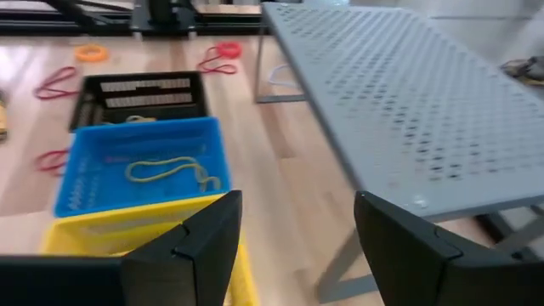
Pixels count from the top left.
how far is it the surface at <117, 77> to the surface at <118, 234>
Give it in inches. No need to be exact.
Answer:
Around 9in.
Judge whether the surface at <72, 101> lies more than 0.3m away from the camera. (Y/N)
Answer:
Y.
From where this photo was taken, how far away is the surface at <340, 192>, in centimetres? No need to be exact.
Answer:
Around 35cm.
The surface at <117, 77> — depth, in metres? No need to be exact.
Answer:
Around 0.37m.
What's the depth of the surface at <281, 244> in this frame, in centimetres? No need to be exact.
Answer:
Around 30cm.
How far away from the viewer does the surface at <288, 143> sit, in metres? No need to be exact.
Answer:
Around 0.40m.
